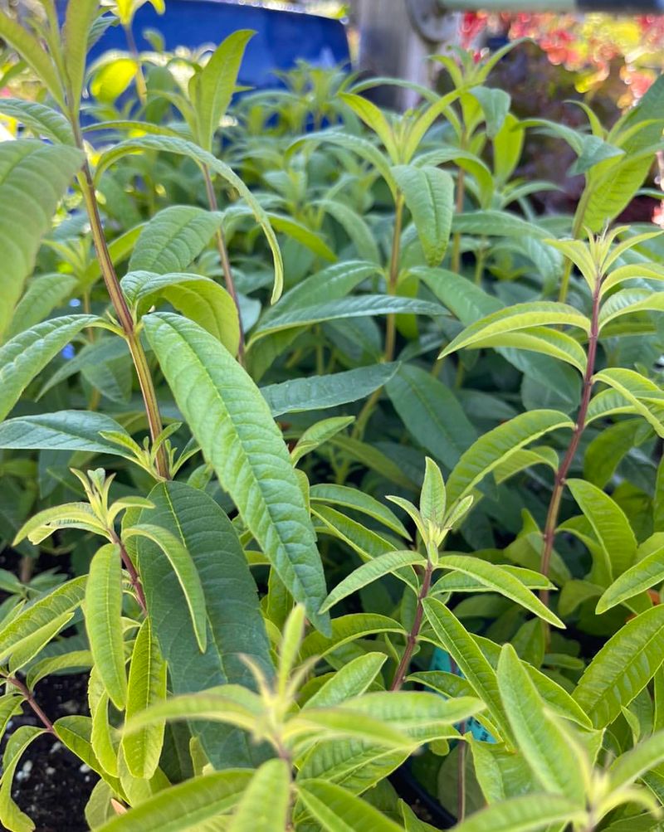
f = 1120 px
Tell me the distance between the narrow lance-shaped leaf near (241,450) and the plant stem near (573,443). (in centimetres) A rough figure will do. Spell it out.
Twelve centimetres
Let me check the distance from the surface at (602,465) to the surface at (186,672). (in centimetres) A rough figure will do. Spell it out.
Seventeen centimetres
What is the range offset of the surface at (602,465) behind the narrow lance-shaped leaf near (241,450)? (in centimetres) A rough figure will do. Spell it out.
Eleven centimetres
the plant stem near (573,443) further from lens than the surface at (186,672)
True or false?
True
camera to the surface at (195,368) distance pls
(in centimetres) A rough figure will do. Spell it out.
Twenty-eight centimetres
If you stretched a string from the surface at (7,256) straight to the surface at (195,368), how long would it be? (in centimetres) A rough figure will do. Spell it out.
Six centimetres
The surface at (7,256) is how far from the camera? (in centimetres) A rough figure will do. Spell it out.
Twenty-four centimetres
